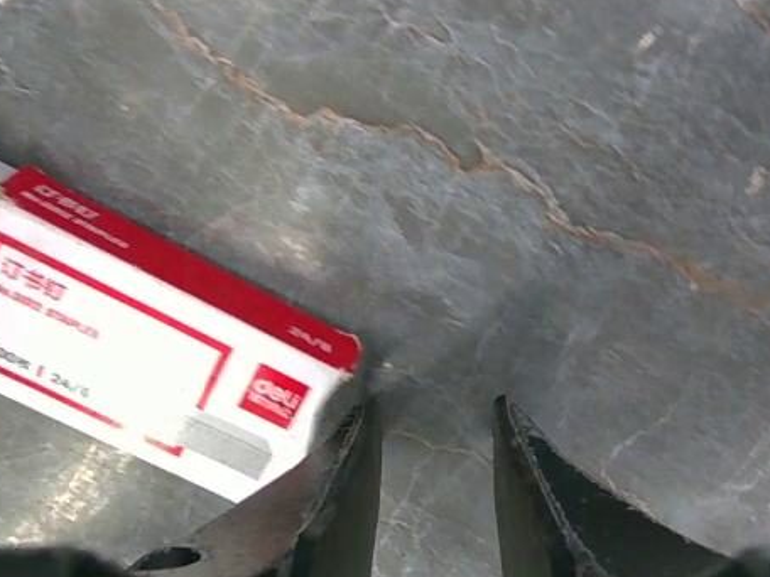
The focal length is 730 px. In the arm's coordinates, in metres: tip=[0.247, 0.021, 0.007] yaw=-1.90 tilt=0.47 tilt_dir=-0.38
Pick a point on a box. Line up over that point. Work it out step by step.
Box: at (132, 341)
Where the gripper would land: (435, 411)
Gap right in the picture ≈ -0.053 m
Gap up in the picture ≈ 0.024 m
Picture right, in the arm's axes = (cos(yaw), sin(yaw)) = (cos(-1.90), sin(-1.90)) = (-0.323, -0.946)
Picture up, in the arm's axes = (-sin(yaw), cos(yaw)) = (0.946, -0.323)
Move = gap right · picture right + gap up · picture up = -0.053 · (-0.323, -0.946) + 0.024 · (0.946, -0.323) = (0.040, 0.042) m
Goal = tip + move = (0.247, 0.021) + (0.040, 0.042) = (0.287, 0.063) m
Length of the move = √(0.040² + 0.042²) = 0.058 m
Already lined up (within 0.02 m)? 0.058 ≥ 0.02, so no
